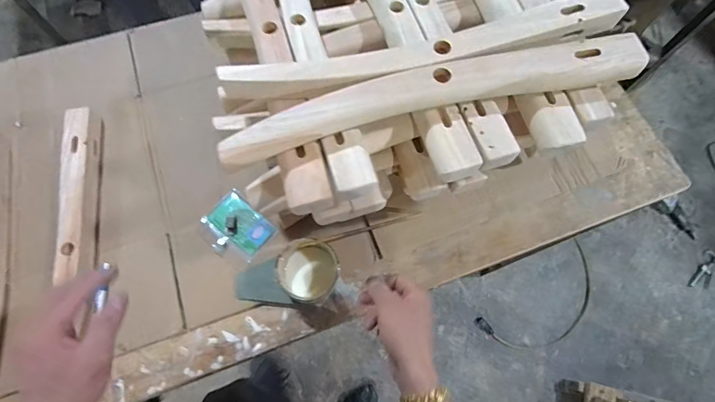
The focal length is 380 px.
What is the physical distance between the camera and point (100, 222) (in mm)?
537

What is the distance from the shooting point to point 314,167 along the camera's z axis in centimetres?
37.8

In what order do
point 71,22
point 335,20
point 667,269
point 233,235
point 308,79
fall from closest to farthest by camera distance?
point 308,79 < point 335,20 < point 233,235 < point 667,269 < point 71,22

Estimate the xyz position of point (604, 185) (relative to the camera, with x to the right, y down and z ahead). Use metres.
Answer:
(0.389, -0.024, 0.592)

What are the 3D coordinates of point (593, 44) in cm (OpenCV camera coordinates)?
(25.3, -16.7, 40.1)

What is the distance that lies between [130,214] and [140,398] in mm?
247

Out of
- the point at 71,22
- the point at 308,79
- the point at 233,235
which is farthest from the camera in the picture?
the point at 71,22

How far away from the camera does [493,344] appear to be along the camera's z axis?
1.218 metres

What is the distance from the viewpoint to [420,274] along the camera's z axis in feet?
1.735

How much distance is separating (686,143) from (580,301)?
88.8cm

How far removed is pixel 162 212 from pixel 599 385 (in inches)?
49.91

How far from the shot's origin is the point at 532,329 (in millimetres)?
1249

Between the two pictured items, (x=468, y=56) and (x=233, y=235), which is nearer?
(x=468, y=56)

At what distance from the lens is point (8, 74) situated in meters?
0.610

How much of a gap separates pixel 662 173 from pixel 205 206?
2.366ft

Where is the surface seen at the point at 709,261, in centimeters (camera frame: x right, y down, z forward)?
(126.6, 21.7, 134.8)

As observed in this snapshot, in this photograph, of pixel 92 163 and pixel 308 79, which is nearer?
pixel 308 79

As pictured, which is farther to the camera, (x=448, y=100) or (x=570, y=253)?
(x=570, y=253)

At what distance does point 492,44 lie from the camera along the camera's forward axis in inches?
15.58

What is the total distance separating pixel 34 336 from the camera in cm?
28.3

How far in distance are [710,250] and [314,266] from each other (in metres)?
1.612

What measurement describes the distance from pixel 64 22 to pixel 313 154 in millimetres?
1818

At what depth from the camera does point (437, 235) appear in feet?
1.807
